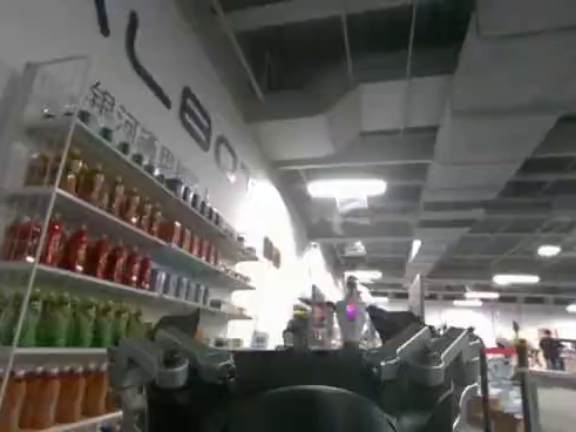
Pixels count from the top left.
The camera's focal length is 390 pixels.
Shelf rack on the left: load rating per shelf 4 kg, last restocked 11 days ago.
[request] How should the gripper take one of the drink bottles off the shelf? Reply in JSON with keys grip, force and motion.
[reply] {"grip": "around the middle of the body", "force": "light to moderate, so the bottle isn't crushed", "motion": "lift slightly, then pull straight out without knocking its neighbours"}
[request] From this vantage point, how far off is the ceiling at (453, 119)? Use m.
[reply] ~3.80m
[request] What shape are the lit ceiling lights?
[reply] elongated, rounded bars
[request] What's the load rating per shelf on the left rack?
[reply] 4 kg
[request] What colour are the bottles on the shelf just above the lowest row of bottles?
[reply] They are green.
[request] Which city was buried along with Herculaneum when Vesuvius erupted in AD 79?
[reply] Pompeii
